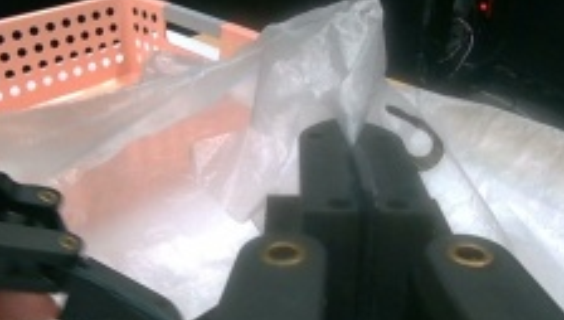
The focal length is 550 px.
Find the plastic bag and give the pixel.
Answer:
(323, 64)

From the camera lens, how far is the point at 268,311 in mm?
62

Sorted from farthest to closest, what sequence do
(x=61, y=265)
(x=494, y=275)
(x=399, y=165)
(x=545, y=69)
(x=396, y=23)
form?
(x=545, y=69)
(x=396, y=23)
(x=61, y=265)
(x=399, y=165)
(x=494, y=275)

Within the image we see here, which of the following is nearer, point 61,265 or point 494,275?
point 494,275

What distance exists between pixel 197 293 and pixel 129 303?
0.129 m

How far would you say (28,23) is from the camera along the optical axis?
0.471 metres

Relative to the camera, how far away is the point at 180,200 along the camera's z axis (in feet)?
1.206

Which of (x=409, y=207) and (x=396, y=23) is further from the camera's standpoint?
(x=396, y=23)

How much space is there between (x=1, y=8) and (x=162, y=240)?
106.7 centimetres

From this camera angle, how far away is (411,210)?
0.260 feet

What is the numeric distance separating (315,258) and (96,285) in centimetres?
12.7

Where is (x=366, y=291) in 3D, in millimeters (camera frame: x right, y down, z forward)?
(13, 20, 83)

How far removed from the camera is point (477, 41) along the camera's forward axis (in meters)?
1.893

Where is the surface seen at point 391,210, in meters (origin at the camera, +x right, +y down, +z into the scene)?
(0.016, 0.007, 0.080)

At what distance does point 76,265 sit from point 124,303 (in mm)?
20

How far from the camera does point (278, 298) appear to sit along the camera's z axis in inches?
2.53

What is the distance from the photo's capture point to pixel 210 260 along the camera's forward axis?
32.6 cm

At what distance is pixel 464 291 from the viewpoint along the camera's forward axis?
6.5cm
